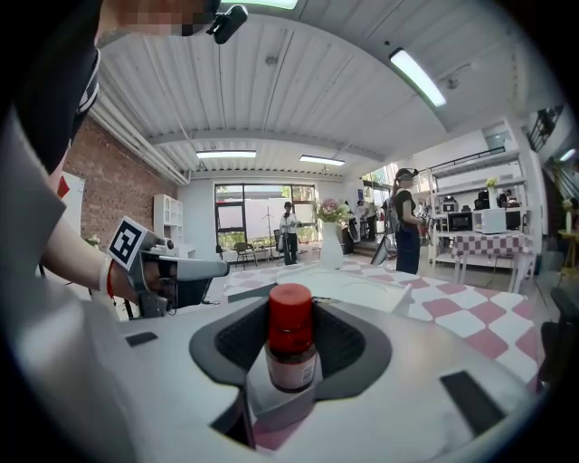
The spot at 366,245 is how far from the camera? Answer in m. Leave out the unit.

3.91

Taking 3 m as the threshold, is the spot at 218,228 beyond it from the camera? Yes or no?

yes

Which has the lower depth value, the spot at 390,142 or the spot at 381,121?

spot at 381,121

